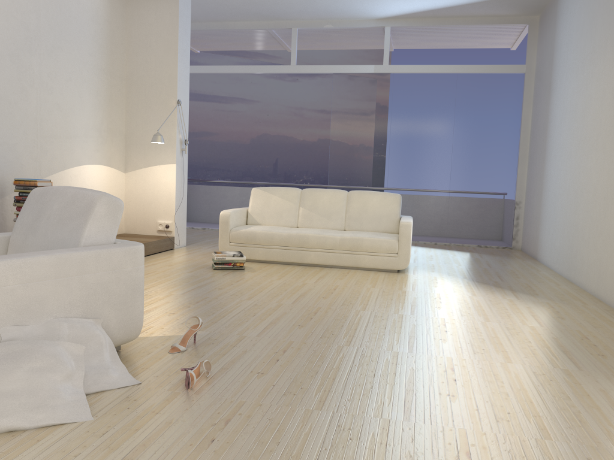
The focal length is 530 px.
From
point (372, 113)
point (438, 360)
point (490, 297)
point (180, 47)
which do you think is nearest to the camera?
point (438, 360)

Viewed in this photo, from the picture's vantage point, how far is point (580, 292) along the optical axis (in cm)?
503

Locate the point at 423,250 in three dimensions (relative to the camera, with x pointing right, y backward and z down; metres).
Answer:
(1.71, -7.85, 0.30)

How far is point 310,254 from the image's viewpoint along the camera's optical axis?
587cm

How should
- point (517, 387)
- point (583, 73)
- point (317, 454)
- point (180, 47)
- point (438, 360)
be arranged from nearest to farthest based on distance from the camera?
point (317, 454), point (517, 387), point (438, 360), point (583, 73), point (180, 47)

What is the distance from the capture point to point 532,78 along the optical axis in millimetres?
8158

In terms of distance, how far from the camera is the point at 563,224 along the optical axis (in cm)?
602

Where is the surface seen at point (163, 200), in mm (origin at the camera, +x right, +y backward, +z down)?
(-1836, -6798, -372)

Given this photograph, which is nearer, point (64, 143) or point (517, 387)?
point (517, 387)

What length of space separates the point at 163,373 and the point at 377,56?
14975 mm

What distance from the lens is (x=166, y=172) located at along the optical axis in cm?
675

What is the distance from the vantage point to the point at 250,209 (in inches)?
259

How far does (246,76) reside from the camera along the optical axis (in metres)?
13.7

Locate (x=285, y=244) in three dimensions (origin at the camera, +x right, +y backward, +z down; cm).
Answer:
(-24, -592, 16)

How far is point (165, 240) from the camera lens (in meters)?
6.57

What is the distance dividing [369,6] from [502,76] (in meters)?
2.34

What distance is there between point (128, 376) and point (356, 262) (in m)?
3.63

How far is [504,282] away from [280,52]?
35.9ft

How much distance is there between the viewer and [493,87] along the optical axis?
8314 millimetres

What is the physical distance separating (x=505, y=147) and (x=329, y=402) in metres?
7.08

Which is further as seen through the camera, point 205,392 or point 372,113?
point 372,113

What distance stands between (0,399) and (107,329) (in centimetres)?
70

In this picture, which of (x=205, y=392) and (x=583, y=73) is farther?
(x=583, y=73)
